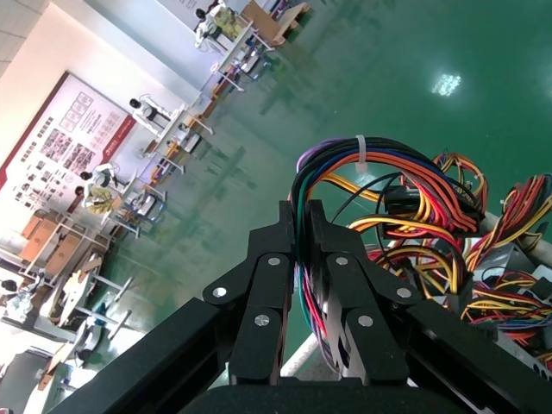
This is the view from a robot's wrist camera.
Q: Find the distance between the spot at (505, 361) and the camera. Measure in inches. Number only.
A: 3.3
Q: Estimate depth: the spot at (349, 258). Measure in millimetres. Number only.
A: 125
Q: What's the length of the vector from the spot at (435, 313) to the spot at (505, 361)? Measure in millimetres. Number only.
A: 20
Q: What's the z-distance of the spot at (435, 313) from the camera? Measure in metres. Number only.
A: 0.100
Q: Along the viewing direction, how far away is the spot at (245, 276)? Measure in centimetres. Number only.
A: 11.6
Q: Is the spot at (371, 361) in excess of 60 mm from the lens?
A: yes
